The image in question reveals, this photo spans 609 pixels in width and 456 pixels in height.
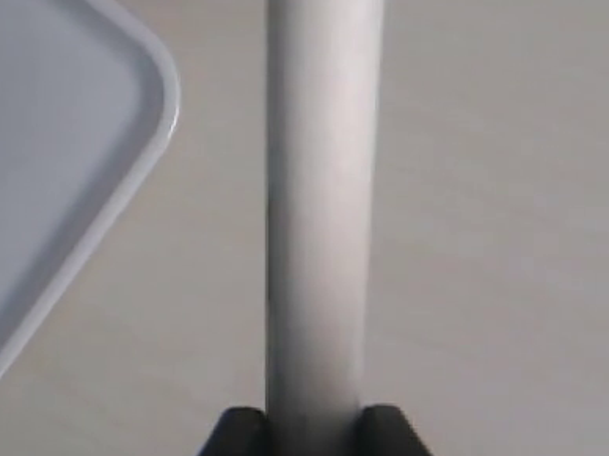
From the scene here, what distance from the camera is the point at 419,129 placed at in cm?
27.9

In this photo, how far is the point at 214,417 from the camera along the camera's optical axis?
30.2 cm

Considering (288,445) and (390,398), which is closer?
(288,445)

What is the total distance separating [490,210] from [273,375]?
0.617 ft

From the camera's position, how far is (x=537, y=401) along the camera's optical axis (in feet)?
0.91

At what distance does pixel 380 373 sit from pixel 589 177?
4.02 inches

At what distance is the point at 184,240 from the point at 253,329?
0.143ft

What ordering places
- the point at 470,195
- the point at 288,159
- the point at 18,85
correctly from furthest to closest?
the point at 18,85 → the point at 470,195 → the point at 288,159

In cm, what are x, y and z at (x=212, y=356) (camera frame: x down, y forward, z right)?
(5.0, 30.0, -3.6)

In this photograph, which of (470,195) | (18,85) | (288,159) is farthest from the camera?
(18,85)

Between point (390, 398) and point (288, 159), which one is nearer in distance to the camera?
point (288, 159)

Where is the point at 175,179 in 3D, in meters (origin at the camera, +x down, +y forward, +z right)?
(-0.019, 0.297, -0.050)

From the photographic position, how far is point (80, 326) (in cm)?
30.9

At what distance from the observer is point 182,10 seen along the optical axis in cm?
29.1

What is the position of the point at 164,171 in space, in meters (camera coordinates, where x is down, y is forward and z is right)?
(-0.022, 0.297, -0.054)

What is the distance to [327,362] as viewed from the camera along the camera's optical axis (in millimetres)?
101

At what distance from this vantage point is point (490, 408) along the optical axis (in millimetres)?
282

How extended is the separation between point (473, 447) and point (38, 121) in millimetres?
208

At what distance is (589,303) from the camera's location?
27.2 centimetres

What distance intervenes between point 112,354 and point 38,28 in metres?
0.13

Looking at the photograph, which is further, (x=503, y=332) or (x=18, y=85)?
(x=18, y=85)

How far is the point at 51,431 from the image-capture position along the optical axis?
315 mm

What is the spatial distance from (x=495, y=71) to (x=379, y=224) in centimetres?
6.7
